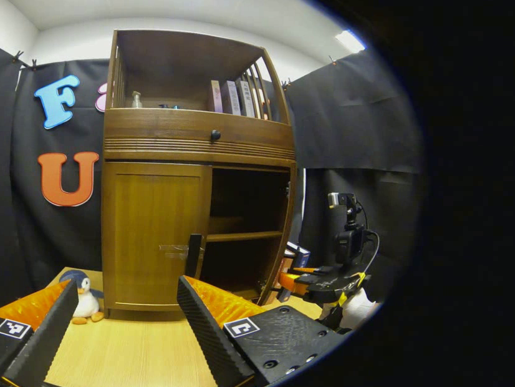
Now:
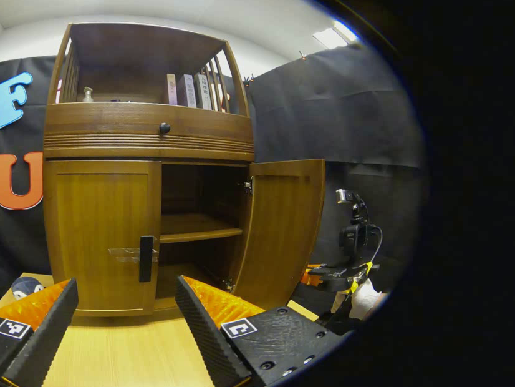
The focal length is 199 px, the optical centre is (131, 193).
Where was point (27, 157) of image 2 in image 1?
[77, 157]
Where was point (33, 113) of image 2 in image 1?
[82, 115]
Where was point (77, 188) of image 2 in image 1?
[134, 188]
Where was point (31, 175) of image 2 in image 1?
[81, 173]
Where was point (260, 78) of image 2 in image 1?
[297, 83]
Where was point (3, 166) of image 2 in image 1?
[53, 164]
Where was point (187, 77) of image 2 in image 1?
[230, 84]
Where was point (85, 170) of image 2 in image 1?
[142, 172]
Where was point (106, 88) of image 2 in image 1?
[153, 93]
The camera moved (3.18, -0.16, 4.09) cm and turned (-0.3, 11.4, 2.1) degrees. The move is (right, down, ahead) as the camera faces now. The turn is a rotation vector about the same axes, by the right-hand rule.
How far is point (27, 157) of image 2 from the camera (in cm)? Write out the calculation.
Same point in image 1: (77, 157)
Lens distortion: too large to triangulate
Estimated depth ≈ 80.5 cm
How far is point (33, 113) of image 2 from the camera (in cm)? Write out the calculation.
Same point in image 1: (82, 115)
Lens distortion: too large to triangulate
Estimated depth ≈ 78.7 cm
